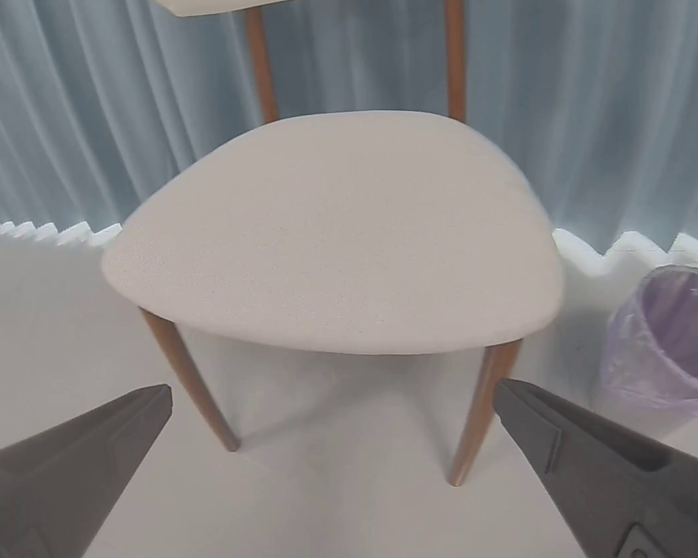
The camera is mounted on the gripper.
Question: Can you tell how far the surface at (243, 31) is from the camera? Roughly is fine.
Answer: 48 centimeters

Question: Can you tell how far the surface at (146, 426) is from the camera? Roughly is fine.
Answer: 8 centimeters

Question: Can you tell how far the surface at (84, 356) is from the camera? Roughly is fine.
Answer: 75 centimeters

